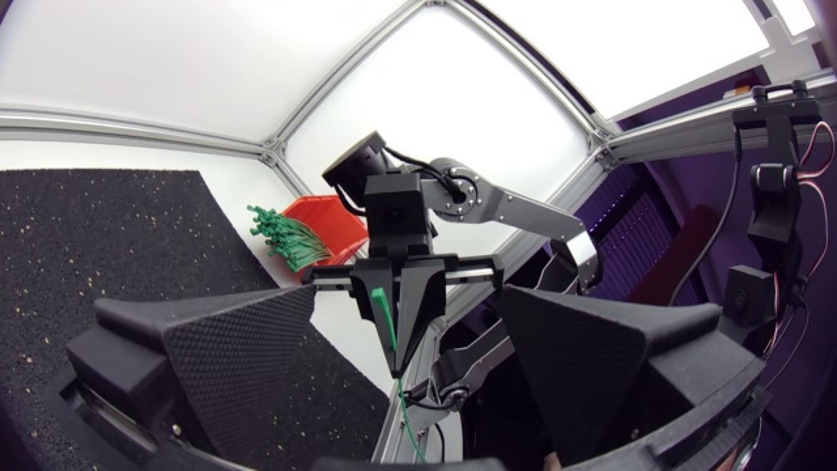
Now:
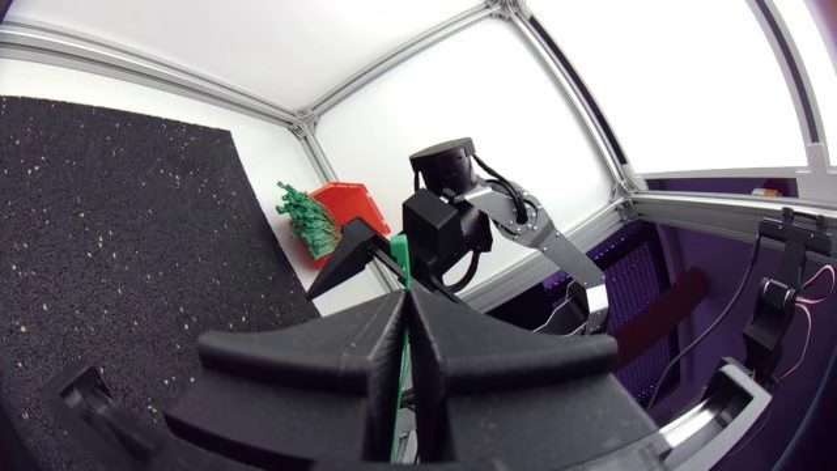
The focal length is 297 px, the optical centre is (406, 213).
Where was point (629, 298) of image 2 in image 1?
[643, 252]
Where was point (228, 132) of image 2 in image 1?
[196, 172]
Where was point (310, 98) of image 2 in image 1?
[273, 127]
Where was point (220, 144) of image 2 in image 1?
[190, 184]
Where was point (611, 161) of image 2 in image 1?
[579, 114]
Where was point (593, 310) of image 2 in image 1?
[580, 261]
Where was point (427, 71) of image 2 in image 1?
[376, 73]
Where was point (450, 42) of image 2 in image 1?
[393, 40]
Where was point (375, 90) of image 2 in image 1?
[333, 104]
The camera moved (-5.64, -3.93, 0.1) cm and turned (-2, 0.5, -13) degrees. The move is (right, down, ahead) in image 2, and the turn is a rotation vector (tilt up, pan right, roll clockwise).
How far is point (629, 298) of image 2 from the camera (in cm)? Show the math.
Same point in image 1: (643, 252)
Lens distortion: too large to triangulate
Depth ≈ 222.2 cm
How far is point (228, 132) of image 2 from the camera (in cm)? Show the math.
Same point in image 1: (196, 172)
Lens distortion: too large to triangulate
Depth ≈ 48.7 cm
